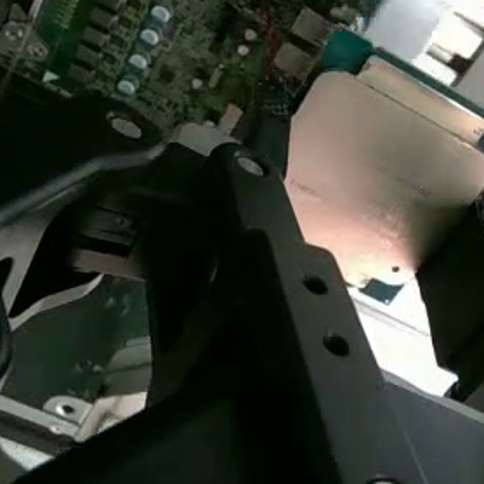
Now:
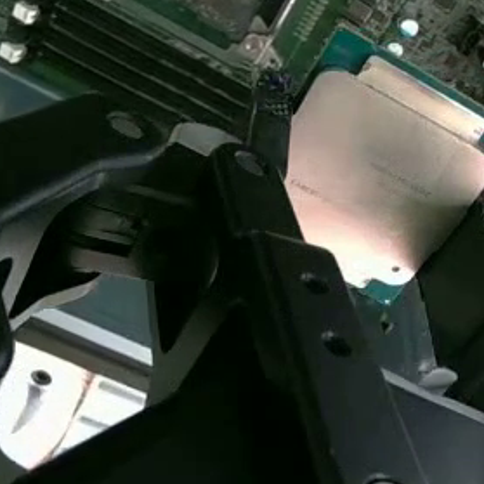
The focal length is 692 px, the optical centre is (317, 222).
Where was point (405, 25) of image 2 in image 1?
[154, 11]
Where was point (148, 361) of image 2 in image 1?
out of view
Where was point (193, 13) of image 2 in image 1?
out of view
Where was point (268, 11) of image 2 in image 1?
out of view
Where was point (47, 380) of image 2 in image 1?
out of view
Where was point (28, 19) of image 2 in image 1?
out of view
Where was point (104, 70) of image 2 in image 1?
out of view
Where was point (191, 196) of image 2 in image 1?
on the gripper
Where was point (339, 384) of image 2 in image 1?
on the gripper
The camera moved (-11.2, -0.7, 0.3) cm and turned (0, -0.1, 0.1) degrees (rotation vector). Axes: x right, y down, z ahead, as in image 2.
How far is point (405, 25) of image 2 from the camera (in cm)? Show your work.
Same point in image 1: (154, 11)
Lens distortion: small
With the camera's turn undone = (154, 11) rotated by (0, 0.1, -0.1) degrees = (155, 11)
Shift in x = 155 − 405 = -250 px
Pixels from centre = 155 − 317 = -162 px
Depth = (focal length × move right − pixels from centre × move ahead) / shift = (692 × (-11.2) − (-162) × 0.3) / (-250) = (-7750.4 − (-48.6)) / (-250) = -7701.8 / (-250) = 30.8 cm
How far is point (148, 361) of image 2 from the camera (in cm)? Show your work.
Same point in image 1: out of view, so can't triangulate
Depth by eye ≈ 22.7 cm
